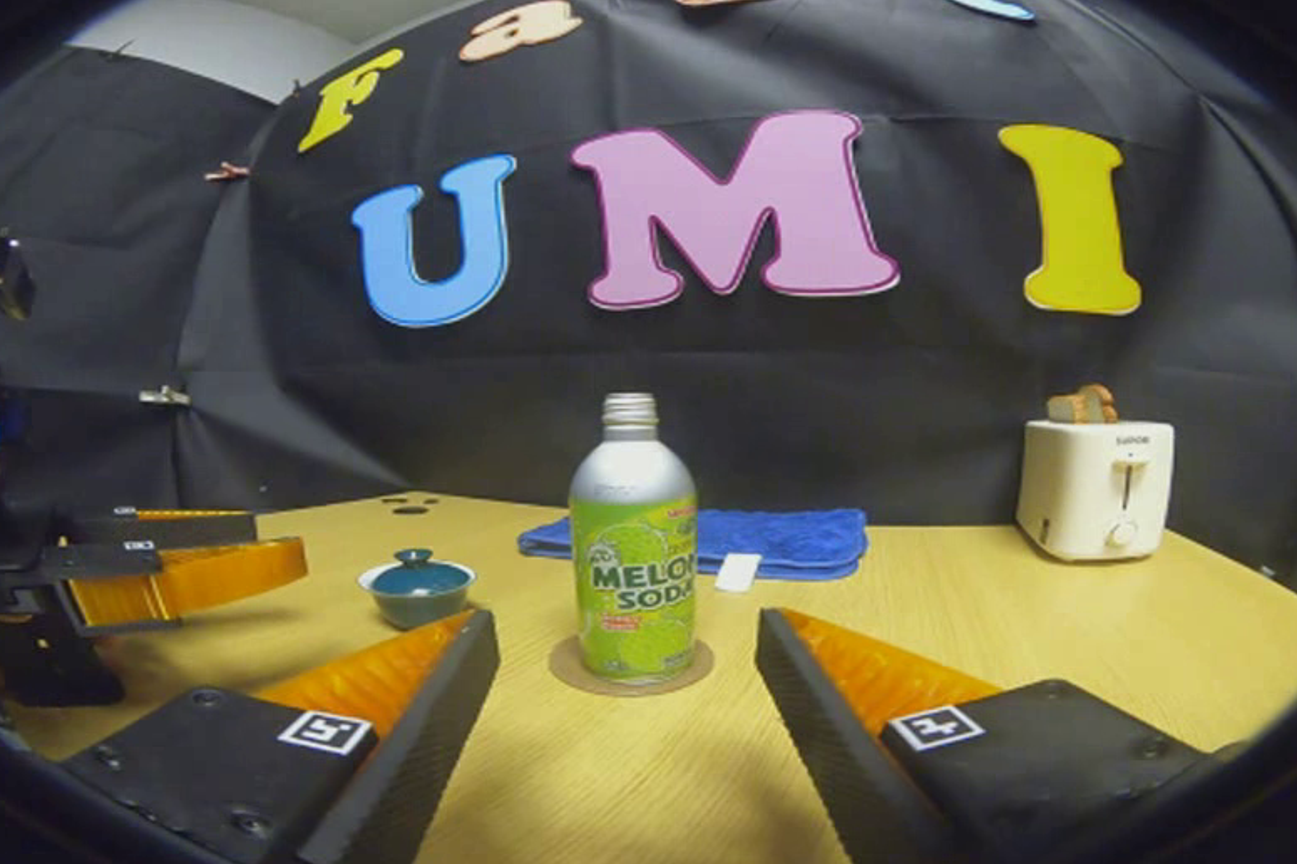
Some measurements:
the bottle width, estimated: 6.1cm
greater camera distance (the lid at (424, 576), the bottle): the lid
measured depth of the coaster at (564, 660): 28.4cm
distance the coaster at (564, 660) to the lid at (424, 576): 11.5cm
